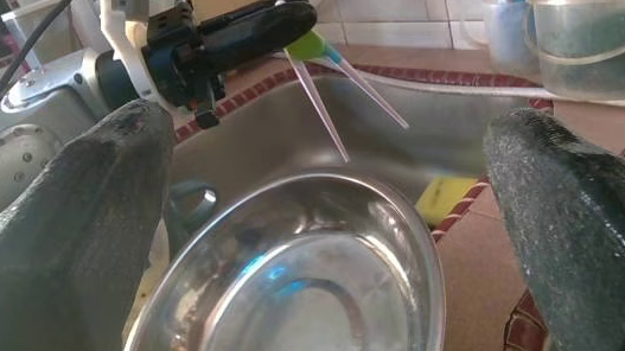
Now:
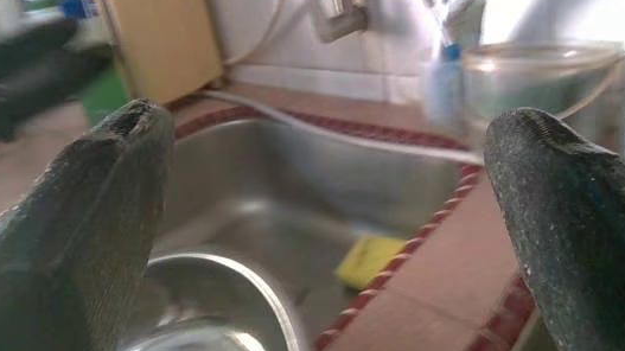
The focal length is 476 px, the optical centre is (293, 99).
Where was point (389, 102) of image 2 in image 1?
[455, 47]
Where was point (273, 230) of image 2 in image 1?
hidden
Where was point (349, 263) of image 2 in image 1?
[426, 202]
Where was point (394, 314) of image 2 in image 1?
[478, 233]
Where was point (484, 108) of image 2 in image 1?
[555, 43]
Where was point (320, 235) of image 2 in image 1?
[393, 180]
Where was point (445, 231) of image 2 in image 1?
hidden
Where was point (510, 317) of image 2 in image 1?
hidden
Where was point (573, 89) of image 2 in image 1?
out of view
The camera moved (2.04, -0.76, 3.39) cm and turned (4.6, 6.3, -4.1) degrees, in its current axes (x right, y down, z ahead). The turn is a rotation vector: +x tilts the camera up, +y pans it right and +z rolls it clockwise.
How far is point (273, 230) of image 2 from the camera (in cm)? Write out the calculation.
In image 1: hidden, so can't triangulate
Depth by eye ~ 66.5 cm
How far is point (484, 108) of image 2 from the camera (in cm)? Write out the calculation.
In image 1: (555, 43)
Lens distortion: small
With the camera's turn undone = (555, 43) rotated by (-4.6, -6.3, 4.1) degrees = (491, 99)
Disparity in y = 99 - 108 = -9 px, too small to triangulate
Depth by eye ~ 38.8 cm
